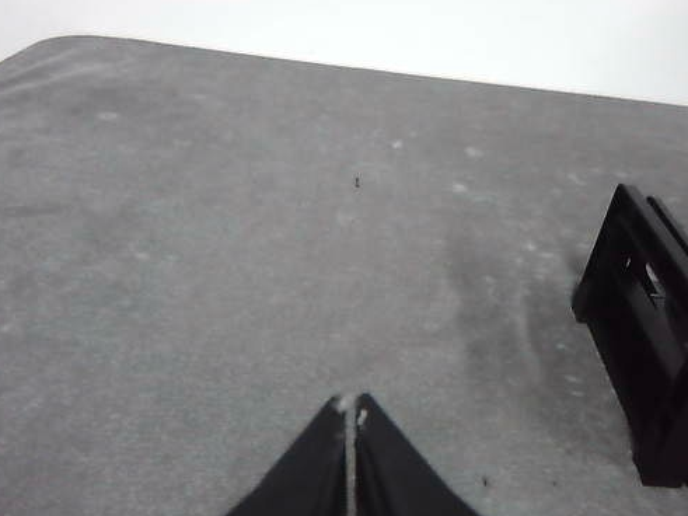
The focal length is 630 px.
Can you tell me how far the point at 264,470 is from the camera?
249 millimetres

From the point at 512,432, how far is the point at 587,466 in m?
0.033

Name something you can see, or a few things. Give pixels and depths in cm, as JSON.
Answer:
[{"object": "grey table", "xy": [173, 276], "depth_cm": 35.0}, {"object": "rack", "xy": [677, 347], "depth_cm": 25.9}]

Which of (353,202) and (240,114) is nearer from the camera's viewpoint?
(353,202)

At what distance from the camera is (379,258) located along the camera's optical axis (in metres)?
0.385

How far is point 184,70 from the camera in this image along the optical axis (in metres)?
0.641

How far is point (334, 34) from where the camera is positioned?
0.679 meters

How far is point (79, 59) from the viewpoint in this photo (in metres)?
0.641

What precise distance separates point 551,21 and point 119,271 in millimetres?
519

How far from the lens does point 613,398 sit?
0.302 m

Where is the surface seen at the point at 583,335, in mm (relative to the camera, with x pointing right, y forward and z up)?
(128, 340, -42)

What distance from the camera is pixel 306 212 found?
42.5 cm

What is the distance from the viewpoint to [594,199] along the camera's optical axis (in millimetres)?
482

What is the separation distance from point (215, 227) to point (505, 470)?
226mm

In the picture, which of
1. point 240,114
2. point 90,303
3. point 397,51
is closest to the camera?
point 90,303

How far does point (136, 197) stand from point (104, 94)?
0.635ft

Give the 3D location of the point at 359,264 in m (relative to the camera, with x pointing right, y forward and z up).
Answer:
(0.009, 0.378, -0.004)

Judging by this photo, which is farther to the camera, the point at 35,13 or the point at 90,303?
the point at 35,13
